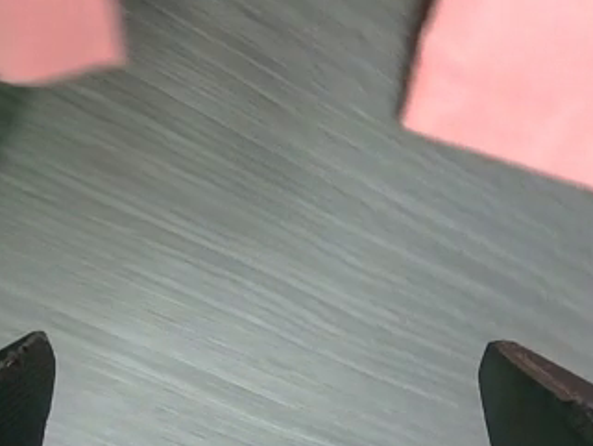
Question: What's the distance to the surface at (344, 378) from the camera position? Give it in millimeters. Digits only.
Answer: 298

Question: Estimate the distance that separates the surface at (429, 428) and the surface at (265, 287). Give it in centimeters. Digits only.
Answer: 9.9

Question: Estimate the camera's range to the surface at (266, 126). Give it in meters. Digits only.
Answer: 0.272

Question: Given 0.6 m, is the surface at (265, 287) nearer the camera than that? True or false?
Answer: true

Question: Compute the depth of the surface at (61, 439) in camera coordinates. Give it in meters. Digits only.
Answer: 0.274

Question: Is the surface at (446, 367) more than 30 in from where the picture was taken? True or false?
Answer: false

